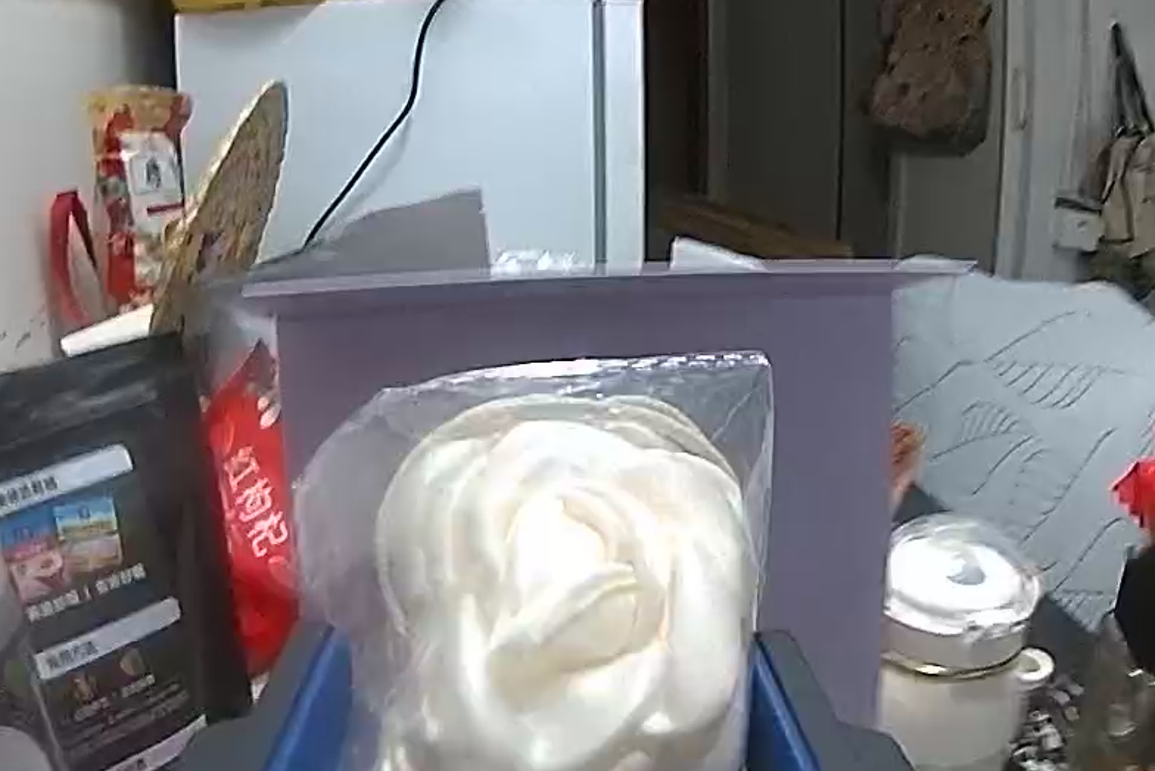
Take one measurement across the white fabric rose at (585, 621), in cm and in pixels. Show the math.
Physical span ~ 4.3 cm
Opposite edges: (392, 621), (752, 621)
Span in pixels = 752 - 392 = 360 px
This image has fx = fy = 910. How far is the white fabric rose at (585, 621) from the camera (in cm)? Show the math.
Distance = focal length * physical span / span in pixels = 910 * 4.3 / 360 = 10.9 cm
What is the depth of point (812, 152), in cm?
311.5
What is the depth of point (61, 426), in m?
0.26
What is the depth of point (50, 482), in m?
0.26
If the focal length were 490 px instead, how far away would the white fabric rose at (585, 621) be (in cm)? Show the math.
Distance = focal length * physical span / span in pixels = 490 * 4.3 / 360 = 5.9 cm
